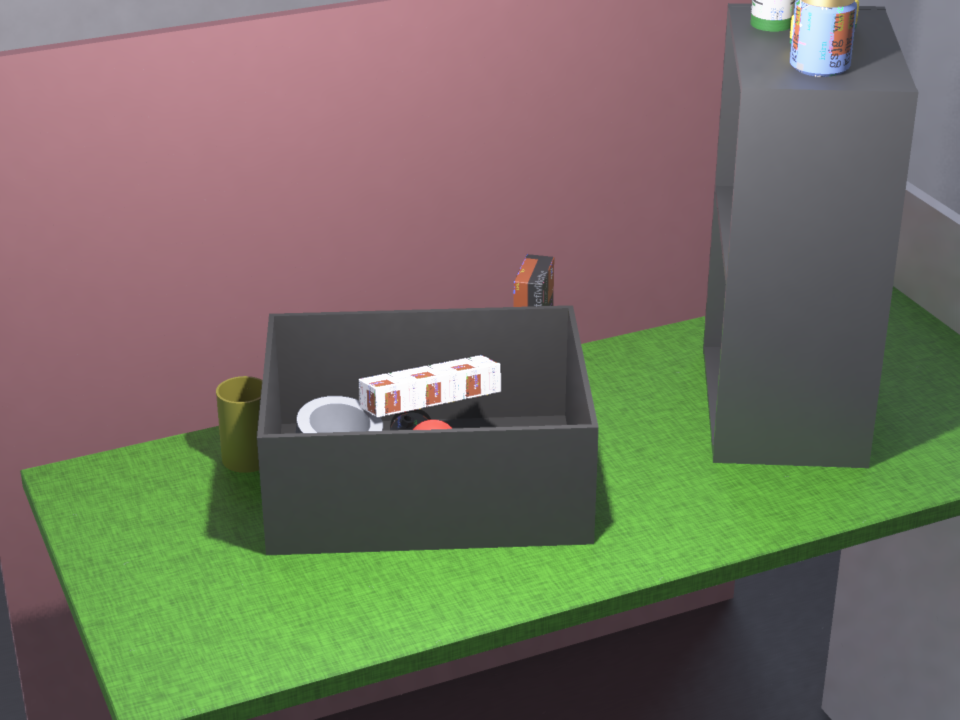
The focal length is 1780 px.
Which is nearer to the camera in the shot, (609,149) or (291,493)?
(291,493)

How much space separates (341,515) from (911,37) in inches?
119.61

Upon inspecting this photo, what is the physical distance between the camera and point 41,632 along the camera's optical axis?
2891mm

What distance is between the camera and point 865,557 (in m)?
3.00

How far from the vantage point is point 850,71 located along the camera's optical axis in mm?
2117

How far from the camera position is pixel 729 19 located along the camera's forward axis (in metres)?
2.30

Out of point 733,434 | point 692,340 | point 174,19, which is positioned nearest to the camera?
point 733,434

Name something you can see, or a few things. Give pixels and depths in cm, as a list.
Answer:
- box [429, 385]: 221.5 cm

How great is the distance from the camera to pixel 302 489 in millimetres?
2115

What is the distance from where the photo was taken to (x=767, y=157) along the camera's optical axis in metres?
2.11

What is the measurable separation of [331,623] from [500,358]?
49.2cm

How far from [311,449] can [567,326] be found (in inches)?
17.38

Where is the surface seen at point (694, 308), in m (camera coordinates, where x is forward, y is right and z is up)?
(3.135, 0.378, 0.091)

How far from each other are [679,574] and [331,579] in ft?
1.36

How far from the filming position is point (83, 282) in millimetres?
2629

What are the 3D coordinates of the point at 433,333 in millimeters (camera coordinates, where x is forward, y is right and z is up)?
(2354, -61, 35)

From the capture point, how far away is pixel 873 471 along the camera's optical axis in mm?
2317

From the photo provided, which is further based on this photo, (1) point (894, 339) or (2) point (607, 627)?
(2) point (607, 627)
